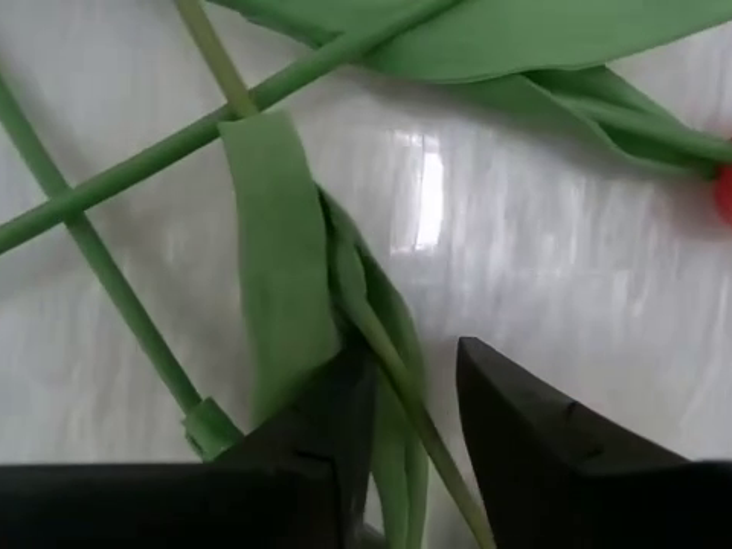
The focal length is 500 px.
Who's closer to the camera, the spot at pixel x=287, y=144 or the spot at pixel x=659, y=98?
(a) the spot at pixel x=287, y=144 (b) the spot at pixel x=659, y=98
(a) the spot at pixel x=287, y=144
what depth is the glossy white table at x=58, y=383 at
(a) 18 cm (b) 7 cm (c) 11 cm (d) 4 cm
(c) 11 cm
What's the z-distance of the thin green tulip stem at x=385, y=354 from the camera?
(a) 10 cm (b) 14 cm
(a) 10 cm
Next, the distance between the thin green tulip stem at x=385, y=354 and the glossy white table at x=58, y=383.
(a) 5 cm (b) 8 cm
(b) 8 cm
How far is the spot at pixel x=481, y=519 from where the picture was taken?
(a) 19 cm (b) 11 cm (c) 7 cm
(b) 11 cm
